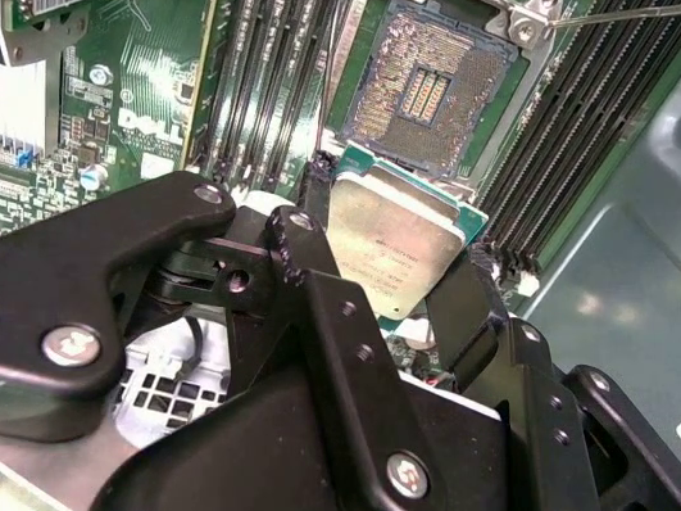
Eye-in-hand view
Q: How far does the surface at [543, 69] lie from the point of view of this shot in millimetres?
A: 191 mm
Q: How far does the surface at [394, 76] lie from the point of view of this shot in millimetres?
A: 193 mm
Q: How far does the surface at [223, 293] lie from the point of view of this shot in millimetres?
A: 109 mm
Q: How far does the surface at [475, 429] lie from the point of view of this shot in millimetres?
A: 88 mm
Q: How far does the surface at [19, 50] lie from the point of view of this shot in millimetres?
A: 135 mm
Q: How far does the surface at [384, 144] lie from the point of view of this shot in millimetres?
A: 208 mm
